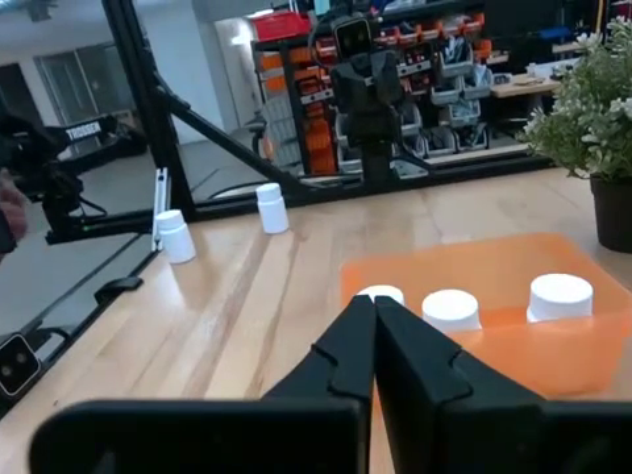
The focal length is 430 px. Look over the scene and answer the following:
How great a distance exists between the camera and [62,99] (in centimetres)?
414.9

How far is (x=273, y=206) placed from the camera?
0.643 m

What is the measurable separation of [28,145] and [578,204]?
0.858 meters

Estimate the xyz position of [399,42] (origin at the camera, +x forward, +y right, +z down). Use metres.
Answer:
(2.212, 0.441, -1.020)

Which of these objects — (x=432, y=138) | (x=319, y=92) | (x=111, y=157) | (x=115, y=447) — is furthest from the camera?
(x=319, y=92)

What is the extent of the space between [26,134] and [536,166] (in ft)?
2.822

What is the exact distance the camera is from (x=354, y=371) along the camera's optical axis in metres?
0.065

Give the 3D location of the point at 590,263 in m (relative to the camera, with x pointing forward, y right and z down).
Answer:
(0.295, 0.196, 0.019)

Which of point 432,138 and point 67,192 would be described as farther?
point 432,138

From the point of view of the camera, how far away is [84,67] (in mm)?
4047

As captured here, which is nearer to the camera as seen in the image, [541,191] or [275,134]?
[541,191]

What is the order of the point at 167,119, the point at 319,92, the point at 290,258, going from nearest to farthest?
1. the point at 290,258
2. the point at 167,119
3. the point at 319,92

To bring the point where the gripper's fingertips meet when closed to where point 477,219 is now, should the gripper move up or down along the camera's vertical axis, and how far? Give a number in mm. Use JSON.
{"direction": "up", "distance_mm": 43}

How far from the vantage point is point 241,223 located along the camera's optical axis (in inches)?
29.15

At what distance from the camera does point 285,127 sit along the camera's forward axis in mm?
2904

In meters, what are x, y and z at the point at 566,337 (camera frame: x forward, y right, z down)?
(0.257, 0.156, 0.063)

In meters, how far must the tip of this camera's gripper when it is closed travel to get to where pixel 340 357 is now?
0.040

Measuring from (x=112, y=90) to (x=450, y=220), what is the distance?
441.0 cm

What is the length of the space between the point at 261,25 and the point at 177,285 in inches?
97.38

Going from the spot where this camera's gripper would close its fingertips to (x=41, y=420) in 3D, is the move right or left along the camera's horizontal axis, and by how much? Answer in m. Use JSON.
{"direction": "left", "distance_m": 0.242}

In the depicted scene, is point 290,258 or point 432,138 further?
point 432,138

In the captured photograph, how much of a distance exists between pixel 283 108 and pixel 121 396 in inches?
106.41

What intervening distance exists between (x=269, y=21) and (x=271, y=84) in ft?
1.255

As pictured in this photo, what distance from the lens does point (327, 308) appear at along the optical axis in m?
0.431

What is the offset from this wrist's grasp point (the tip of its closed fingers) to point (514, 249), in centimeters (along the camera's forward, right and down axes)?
(24.9, 15.7, -0.8)

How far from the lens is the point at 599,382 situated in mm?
271

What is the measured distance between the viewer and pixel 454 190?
0.691 m
